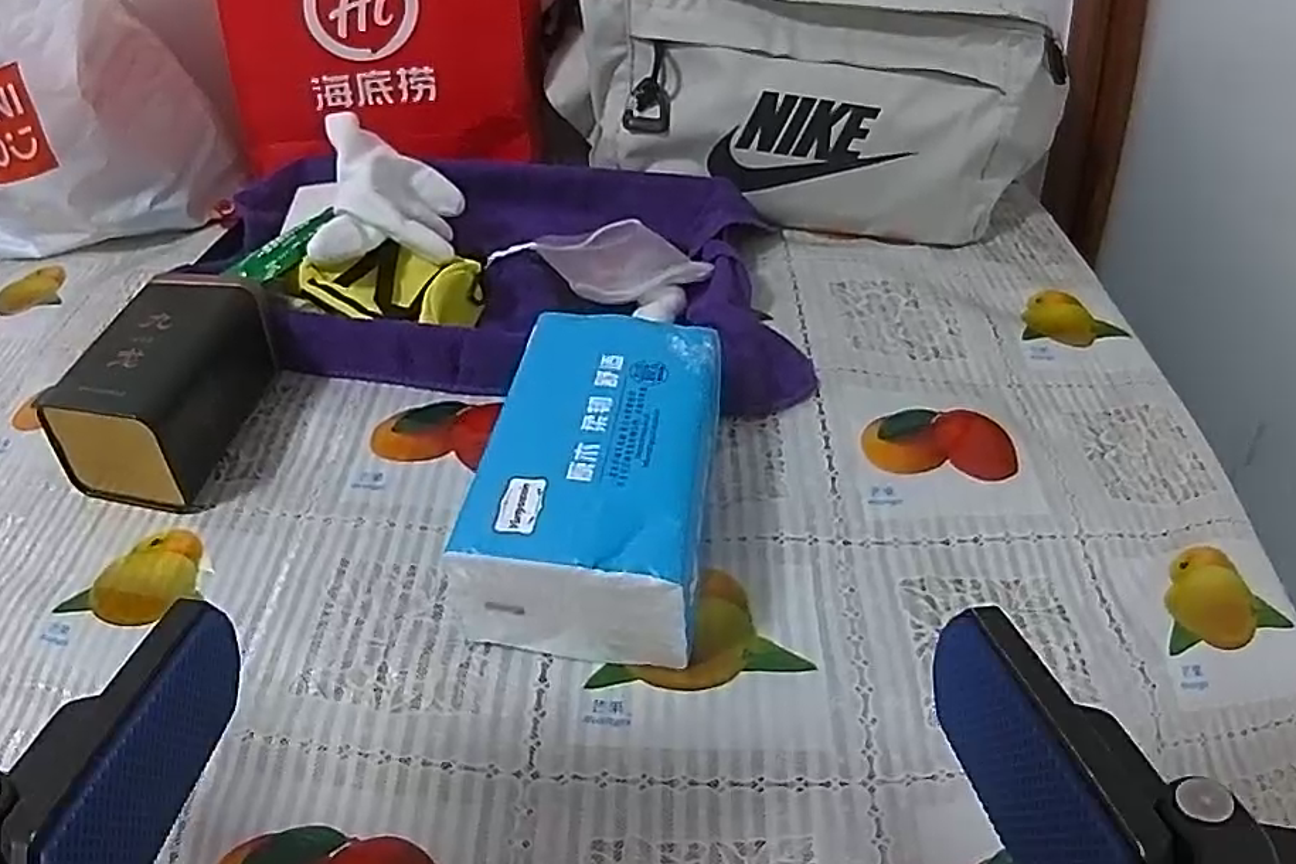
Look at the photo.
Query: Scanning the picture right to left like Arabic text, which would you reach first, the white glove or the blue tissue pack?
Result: the blue tissue pack
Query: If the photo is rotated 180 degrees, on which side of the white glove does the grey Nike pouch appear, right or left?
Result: left
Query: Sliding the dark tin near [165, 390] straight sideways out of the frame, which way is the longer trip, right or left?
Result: right
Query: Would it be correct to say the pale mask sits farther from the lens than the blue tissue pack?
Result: yes
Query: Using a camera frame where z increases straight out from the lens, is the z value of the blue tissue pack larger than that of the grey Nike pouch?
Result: no
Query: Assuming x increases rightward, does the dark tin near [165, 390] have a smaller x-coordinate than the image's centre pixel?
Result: yes
